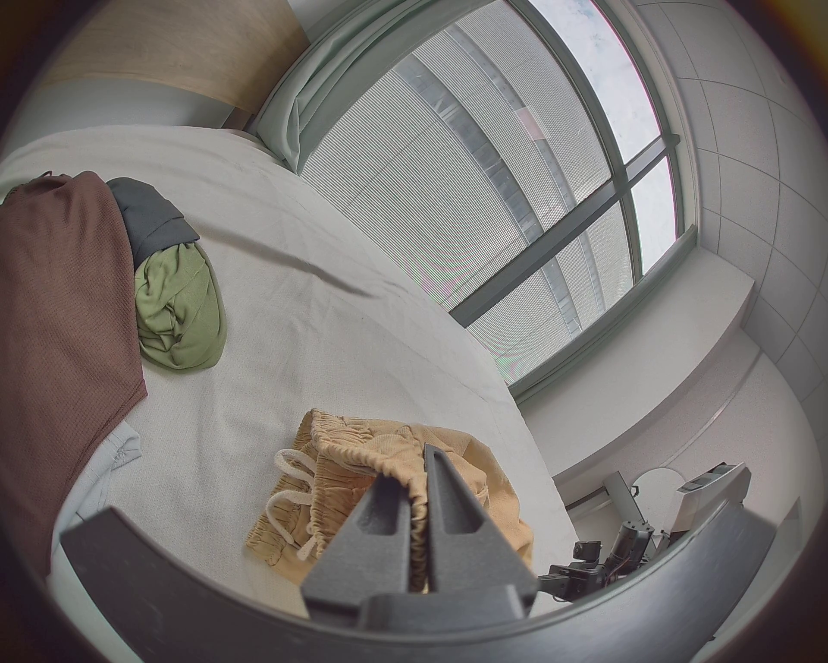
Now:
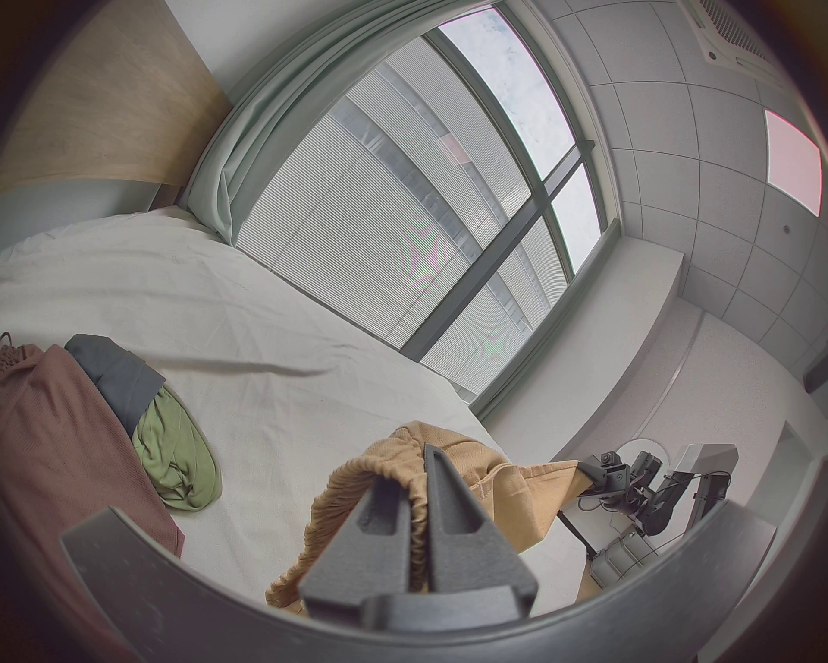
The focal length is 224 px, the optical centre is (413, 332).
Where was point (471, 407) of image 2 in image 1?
[509, 388]
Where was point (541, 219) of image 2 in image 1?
[617, 205]
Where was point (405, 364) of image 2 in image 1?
[452, 323]
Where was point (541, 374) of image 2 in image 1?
[587, 372]
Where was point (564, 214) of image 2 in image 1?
[642, 205]
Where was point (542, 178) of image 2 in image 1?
[625, 161]
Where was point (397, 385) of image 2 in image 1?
[442, 337]
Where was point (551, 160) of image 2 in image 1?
[636, 144]
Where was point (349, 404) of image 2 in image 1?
[391, 333]
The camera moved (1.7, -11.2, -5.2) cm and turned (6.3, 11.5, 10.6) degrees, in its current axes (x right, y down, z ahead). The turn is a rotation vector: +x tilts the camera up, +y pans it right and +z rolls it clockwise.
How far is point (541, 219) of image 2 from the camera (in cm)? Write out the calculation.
Match in image 1: (617, 205)
Lens distortion: too large to triangulate
Depth ≈ 157.0 cm
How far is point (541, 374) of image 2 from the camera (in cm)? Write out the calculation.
Match in image 1: (587, 372)
Lens distortion: too large to triangulate
Depth ≈ 196.0 cm
